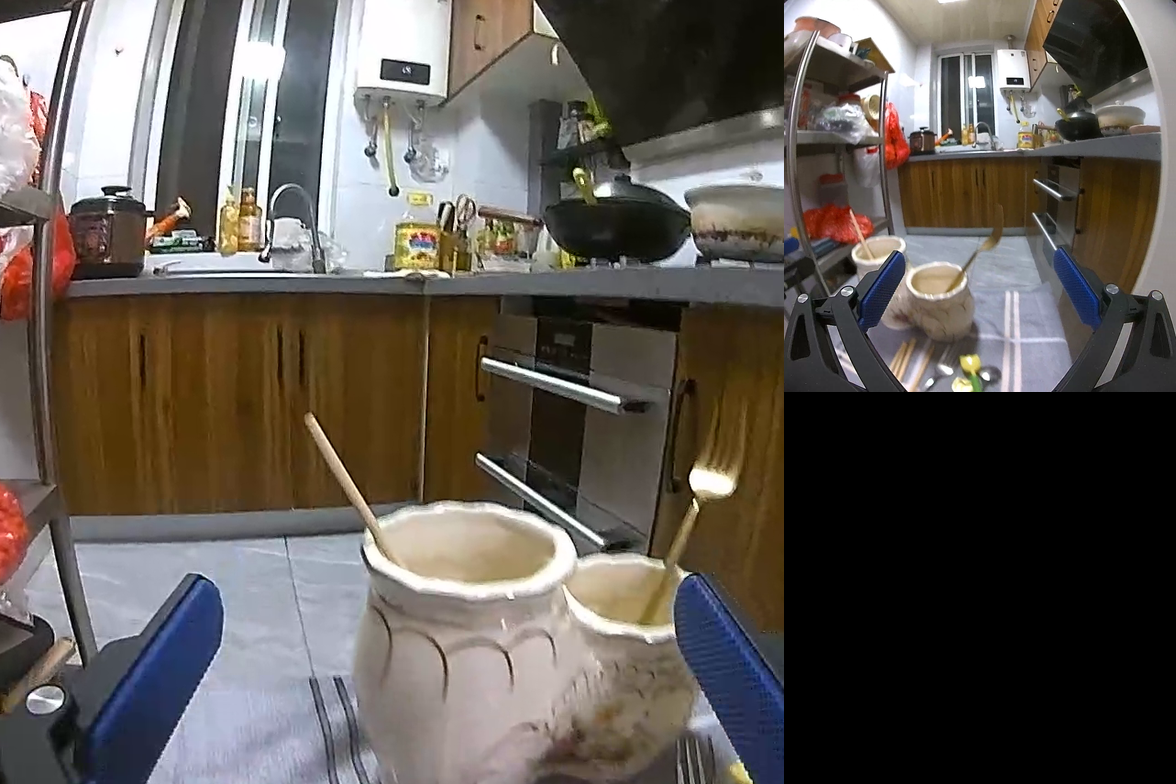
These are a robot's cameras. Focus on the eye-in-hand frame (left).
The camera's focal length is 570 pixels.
camera-to-grey counter located at (726, 287) distance: 54 centimetres
Euclidean the grey counter located at (726, 287)–the cream ceramic double utensil holder located at (462, 674): 54 centimetres
estimated 3D distance, the steel shelf rack located at (41, 351) to the spot at pixel (528, 598): 79 centimetres
depth to the steel shelf rack located at (41, 351): 72 centimetres
